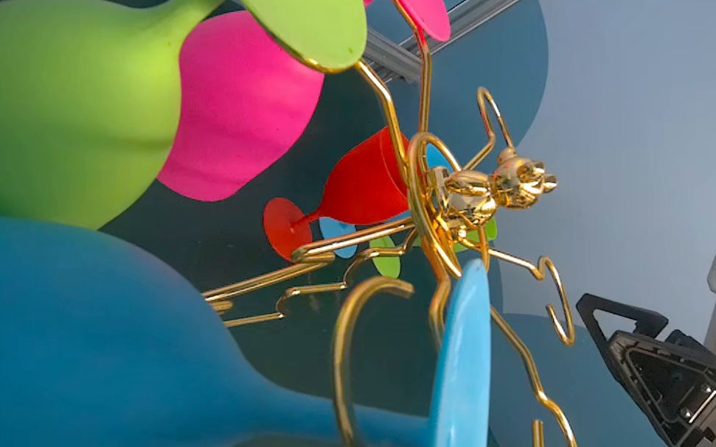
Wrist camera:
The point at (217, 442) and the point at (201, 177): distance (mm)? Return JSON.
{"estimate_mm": 181}
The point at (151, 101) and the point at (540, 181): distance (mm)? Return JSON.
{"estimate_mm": 143}
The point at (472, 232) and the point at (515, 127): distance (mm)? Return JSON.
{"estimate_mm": 658}
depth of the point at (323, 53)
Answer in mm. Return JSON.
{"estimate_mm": 142}
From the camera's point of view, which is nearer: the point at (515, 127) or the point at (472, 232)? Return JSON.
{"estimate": "point at (472, 232)"}
